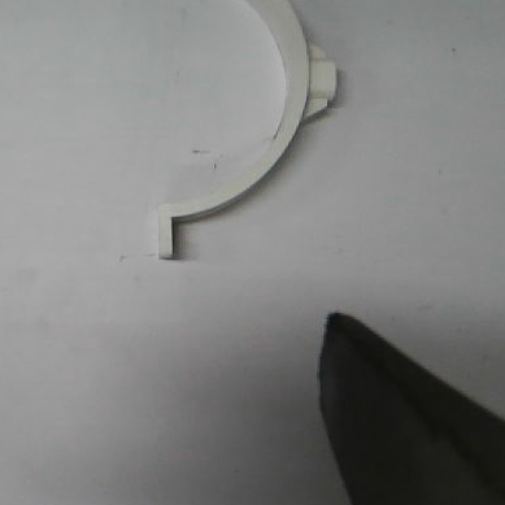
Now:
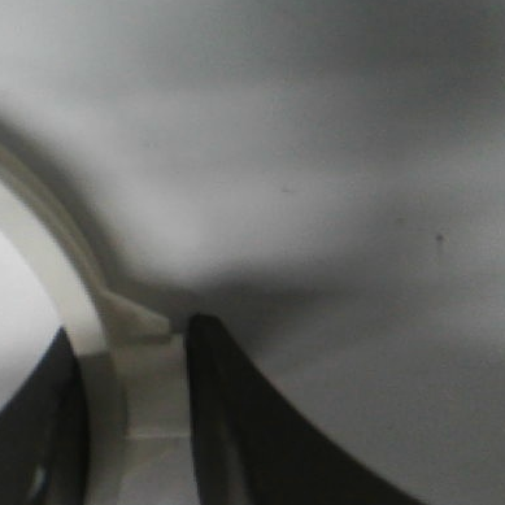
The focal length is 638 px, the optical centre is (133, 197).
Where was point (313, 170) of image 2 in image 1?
[407, 18]
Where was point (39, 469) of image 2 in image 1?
on the gripper
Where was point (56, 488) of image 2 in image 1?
on the gripper
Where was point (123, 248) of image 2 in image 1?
[317, 40]
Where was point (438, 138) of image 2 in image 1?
[464, 12]
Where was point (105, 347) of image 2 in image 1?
on the gripper
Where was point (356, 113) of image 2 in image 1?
out of view
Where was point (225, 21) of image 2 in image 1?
out of view
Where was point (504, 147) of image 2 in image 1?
[493, 20]
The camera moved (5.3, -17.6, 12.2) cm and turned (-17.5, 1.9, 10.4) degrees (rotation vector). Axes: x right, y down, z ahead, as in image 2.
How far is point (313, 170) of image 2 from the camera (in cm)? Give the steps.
Same point in image 1: (407, 18)
Lens distortion: small
Corrected for the turn = (407, 18) rotated by (17.5, -1.9, -10.4) degrees = (363, -270)
Parallax in y = -270 - 170 = -440 px
Pixels from centre = -270 - 197 = -467 px
Depth = (focal length * move down - pixels from centre * move ahead) / parallax = (638 * (-17.6) - (-467) * 12.2) / (-440) = (-11228.8 - (-5697.4)) / (-440) = -5531.4 / (-440) = 12.6 cm
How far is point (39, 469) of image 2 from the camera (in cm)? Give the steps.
Same point in image 1: it moves with the camera, so can't triangulate
Depth by eye: about 7.2 cm
